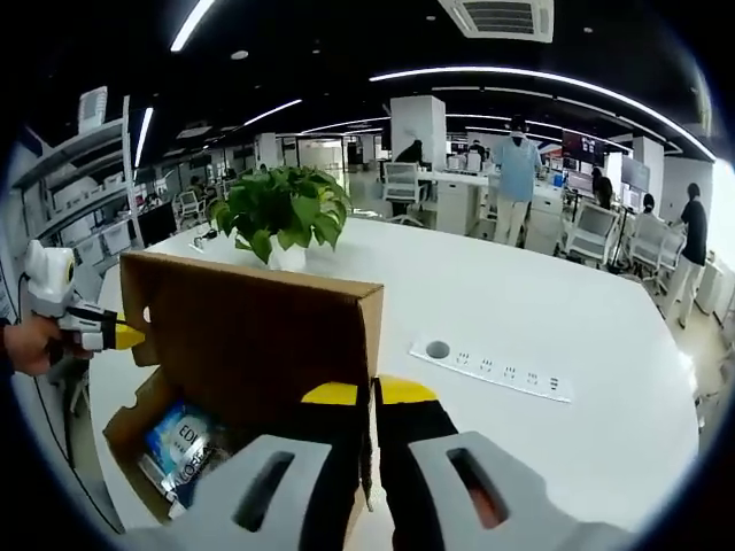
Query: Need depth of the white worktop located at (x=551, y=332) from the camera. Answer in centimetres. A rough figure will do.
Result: 37 cm
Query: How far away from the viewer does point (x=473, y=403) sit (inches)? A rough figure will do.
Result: 11 in
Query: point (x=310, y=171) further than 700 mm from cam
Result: no
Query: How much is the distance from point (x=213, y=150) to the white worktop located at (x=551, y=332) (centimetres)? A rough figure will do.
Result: 710 cm
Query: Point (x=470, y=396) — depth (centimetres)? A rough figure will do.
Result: 29 cm
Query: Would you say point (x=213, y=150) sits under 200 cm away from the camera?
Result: no
